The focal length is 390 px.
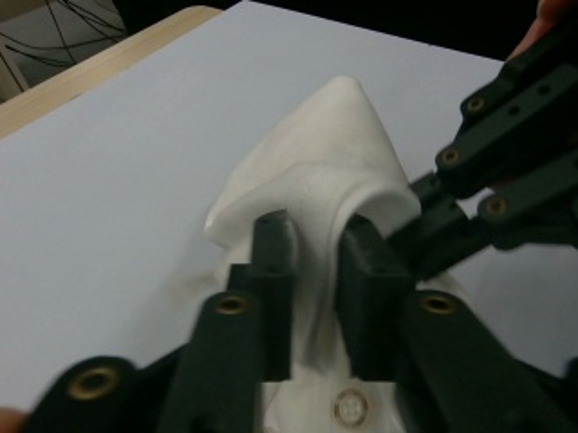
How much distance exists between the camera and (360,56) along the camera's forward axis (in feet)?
1.283

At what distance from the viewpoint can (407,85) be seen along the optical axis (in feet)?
1.163

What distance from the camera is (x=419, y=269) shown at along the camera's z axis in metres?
0.115

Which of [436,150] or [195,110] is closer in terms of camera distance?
[436,150]

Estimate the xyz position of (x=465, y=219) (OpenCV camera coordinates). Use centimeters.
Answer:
(5.4, 0.1, 12.2)

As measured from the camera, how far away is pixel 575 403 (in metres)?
0.053

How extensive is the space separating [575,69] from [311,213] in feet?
0.306

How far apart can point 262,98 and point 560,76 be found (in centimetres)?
26.2

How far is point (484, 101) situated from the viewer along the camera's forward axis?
13.6 cm

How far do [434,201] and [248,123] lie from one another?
0.219 metres

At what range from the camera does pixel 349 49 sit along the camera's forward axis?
40.2cm

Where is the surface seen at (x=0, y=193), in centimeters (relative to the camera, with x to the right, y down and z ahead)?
(-21.8, -1.7, 28.6)

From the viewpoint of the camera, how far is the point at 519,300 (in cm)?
21.8

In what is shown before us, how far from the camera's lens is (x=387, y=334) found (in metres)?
0.075

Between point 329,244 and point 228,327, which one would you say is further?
point 329,244

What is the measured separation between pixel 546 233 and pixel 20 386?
240mm

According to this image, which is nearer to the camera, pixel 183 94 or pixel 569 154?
pixel 569 154
